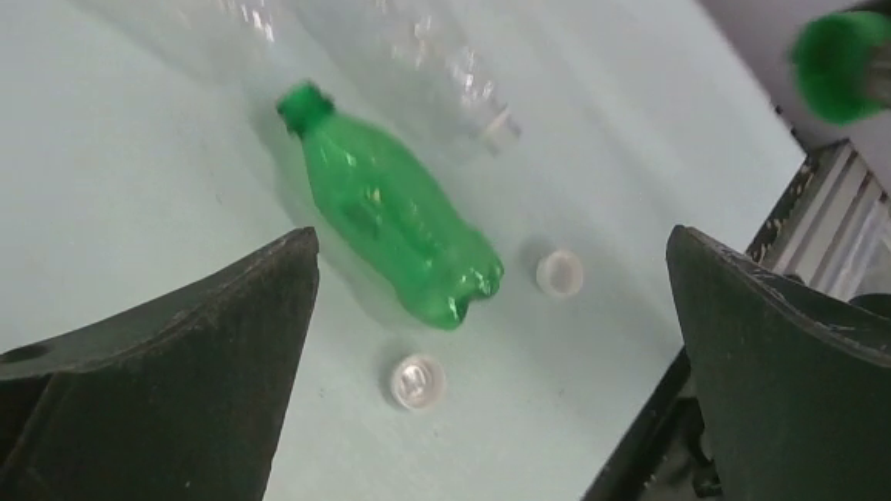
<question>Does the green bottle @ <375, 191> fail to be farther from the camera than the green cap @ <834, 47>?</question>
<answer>no</answer>
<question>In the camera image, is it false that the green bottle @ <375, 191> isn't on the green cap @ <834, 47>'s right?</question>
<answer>no</answer>
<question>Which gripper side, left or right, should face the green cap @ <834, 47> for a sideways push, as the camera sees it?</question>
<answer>right</answer>
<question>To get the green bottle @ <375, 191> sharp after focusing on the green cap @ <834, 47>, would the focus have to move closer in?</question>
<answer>no</answer>
